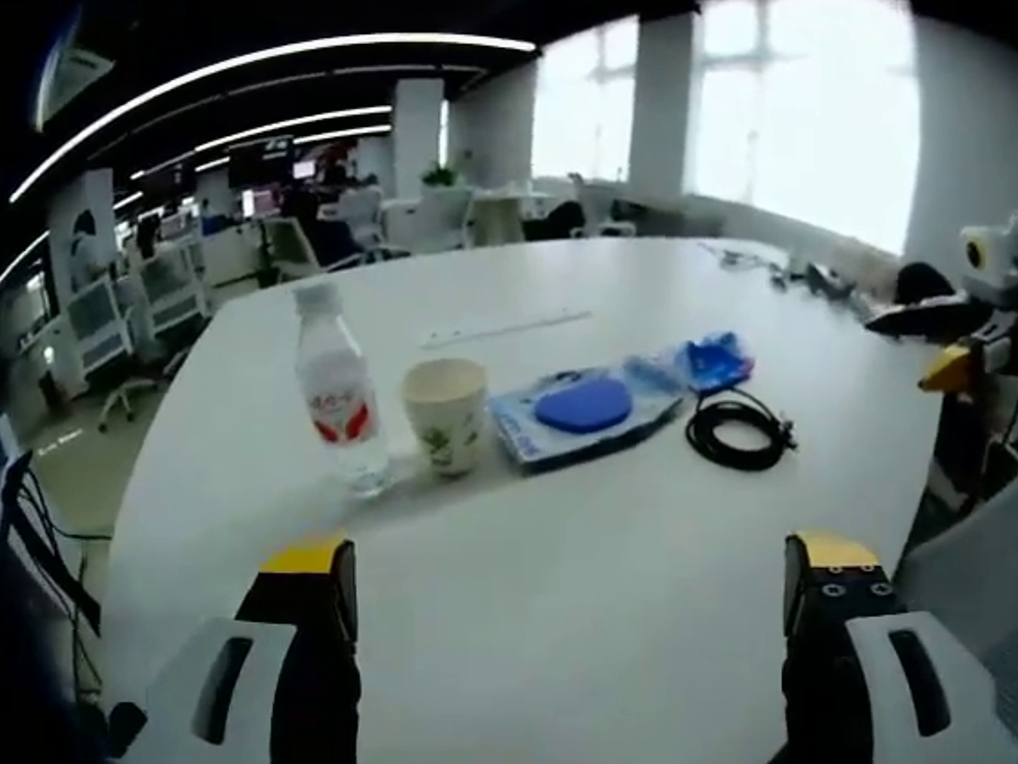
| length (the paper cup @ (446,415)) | 98 mm |
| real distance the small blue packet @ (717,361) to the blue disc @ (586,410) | 228 mm |
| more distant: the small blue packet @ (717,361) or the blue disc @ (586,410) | The small blue packet |
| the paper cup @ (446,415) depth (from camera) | 278 mm |
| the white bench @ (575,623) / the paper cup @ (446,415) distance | 172 mm |
